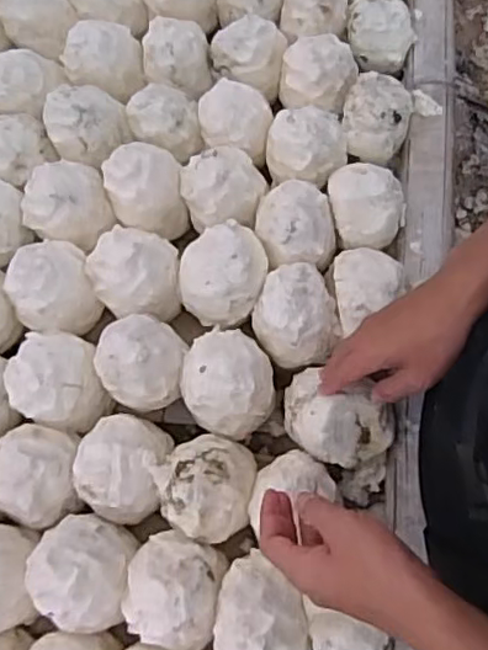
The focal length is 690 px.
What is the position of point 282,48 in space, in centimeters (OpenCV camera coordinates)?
(4.3, -30.6, 72.4)

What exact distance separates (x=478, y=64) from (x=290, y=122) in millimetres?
807

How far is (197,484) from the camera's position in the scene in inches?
24.44

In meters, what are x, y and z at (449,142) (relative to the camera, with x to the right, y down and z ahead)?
(0.217, -0.195, 0.696)

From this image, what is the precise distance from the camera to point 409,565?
1.544 feet

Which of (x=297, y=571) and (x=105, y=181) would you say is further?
(x=105, y=181)

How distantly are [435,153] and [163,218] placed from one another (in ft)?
0.959

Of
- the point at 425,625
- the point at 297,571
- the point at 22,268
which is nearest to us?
the point at 425,625

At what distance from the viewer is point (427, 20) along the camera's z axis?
731mm

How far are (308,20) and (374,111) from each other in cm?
13.3

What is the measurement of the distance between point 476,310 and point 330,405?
17.5 centimetres

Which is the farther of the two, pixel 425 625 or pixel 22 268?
pixel 22 268

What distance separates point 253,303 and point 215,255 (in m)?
0.059

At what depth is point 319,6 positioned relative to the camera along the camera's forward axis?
2.317ft

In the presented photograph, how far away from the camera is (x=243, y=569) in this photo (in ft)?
2.052

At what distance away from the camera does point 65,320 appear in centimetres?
69.7

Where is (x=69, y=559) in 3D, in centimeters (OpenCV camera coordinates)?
(-13.6, 18.1, 60.1)

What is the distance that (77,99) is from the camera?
69.4 centimetres

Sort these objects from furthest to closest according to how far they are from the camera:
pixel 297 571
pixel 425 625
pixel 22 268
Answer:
pixel 22 268 > pixel 297 571 > pixel 425 625

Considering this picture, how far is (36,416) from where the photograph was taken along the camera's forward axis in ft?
2.202

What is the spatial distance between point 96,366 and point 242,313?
0.469ft

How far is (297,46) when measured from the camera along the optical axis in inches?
27.84
